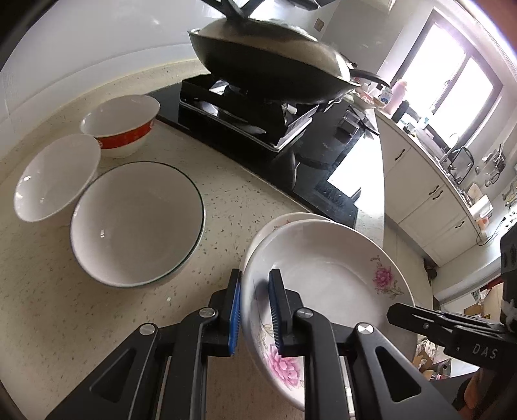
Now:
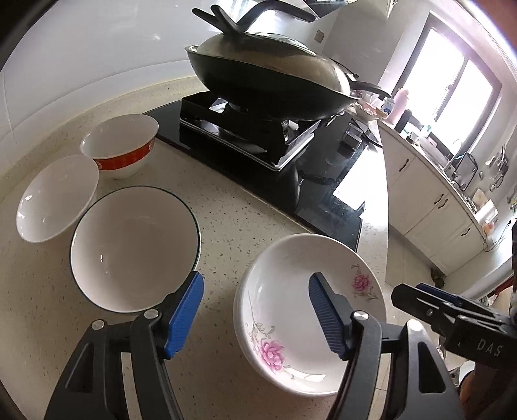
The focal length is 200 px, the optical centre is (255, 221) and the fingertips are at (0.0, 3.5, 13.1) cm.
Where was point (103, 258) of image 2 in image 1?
[104, 233]
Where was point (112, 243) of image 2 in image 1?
[115, 218]
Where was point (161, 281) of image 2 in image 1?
[165, 254]
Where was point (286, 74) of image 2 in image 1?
[288, 58]
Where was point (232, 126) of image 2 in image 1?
[231, 107]
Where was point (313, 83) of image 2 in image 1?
[314, 68]
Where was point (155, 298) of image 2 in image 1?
[159, 270]
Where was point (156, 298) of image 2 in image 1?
[160, 269]
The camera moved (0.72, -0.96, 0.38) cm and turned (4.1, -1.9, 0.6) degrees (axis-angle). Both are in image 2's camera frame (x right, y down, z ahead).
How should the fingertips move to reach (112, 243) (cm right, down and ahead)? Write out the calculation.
Match in image 1: (115, 218)
Lens distortion: too large to triangulate
Depth by eye: about 15.1 cm
Right of the camera: about -13.3 cm
Down from the camera: about 2.0 cm
Offset = (right, down, depth) - fingertips = (-13.3, 2.0, 15.1) - (0.0, 3.5, 13.1) = (-13.3, -1.5, 2.0) cm
Is that point where the fingertips would close? no
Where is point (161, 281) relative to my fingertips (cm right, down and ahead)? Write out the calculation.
Match in image 1: (165, 254)
Lens distortion: too large to triangulate
Depth by eye: about 15.5 cm
Right of the camera: about -8.2 cm
Down from the camera: about 5.2 cm
Offset = (right, down, depth) - fingertips = (-8.2, 5.2, 15.5) - (0.0, 3.5, 13.1) = (-8.2, 1.7, 2.4) cm
Is that point where the fingertips would close? no
